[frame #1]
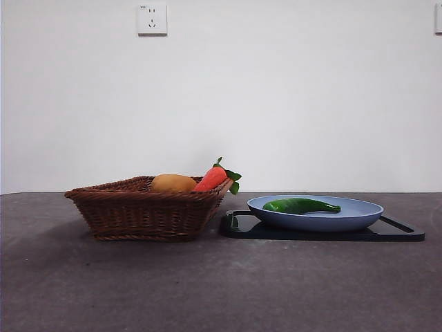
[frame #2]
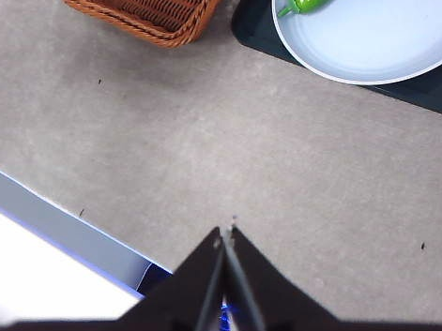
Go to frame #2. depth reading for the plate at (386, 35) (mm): 406
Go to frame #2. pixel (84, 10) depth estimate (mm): 470
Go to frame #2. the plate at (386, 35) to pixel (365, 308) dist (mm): 254
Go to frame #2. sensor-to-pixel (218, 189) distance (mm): 432
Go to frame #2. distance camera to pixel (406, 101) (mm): 393
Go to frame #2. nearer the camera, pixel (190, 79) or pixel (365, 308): pixel (365, 308)
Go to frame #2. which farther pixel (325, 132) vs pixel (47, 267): pixel (47, 267)
